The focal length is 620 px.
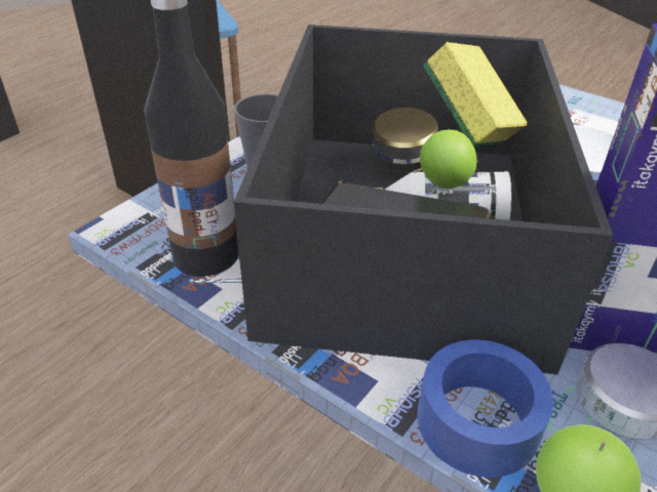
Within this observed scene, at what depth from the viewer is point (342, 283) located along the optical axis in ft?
1.804

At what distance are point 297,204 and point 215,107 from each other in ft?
0.482

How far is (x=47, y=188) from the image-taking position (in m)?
2.133

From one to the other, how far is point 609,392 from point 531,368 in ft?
0.227

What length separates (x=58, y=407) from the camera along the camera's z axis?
1.451 m

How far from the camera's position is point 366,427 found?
549mm

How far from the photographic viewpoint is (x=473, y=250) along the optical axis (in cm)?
50.8

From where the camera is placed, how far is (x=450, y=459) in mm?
510

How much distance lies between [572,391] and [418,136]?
360 millimetres

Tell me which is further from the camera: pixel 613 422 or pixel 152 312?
pixel 152 312

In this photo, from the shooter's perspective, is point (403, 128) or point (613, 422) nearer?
point (613, 422)

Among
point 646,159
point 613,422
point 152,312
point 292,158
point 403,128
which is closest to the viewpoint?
point 646,159

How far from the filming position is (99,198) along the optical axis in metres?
2.091

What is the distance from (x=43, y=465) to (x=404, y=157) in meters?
1.071

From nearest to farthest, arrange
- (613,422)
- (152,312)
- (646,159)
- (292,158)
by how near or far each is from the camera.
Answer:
1. (646,159)
2. (613,422)
3. (292,158)
4. (152,312)

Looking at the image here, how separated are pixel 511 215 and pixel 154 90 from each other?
1.486 feet

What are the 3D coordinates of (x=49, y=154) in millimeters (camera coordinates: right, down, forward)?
(-1030, -339, 2300)

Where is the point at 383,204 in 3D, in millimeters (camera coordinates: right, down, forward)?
(55, -41, 619)

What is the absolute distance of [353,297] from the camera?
560mm

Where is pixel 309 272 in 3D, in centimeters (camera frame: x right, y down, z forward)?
(-1.7, 2.3, 54.6)

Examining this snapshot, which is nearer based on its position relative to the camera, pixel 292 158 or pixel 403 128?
pixel 292 158

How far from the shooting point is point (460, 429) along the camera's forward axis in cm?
48.7

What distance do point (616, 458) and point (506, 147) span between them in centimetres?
52.4
